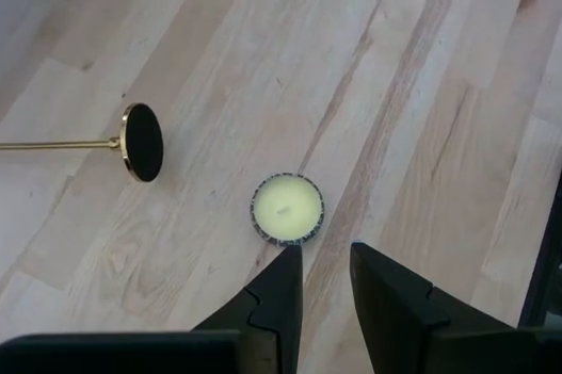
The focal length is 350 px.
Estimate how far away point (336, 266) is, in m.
0.31
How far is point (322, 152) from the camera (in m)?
0.33
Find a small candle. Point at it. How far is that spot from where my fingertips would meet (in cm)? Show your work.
Where the fingertips would meet: pixel (323, 256), depth: about 11.0 cm
Small candle: pixel (288, 208), depth: about 28.9 cm
Ahead = object depth - fingertip depth = 28.9 - 11.0 = 17.9 cm
Right of the fingertips: about -1.3 cm
Down from the fingertips: about -0.9 cm
Distance = sqrt(ahead^2 + right^2 + down^2) = sqrt(17.9^2 + (-1.3)^2 + (-0.9)^2) = 18.0 cm
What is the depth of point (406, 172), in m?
0.33
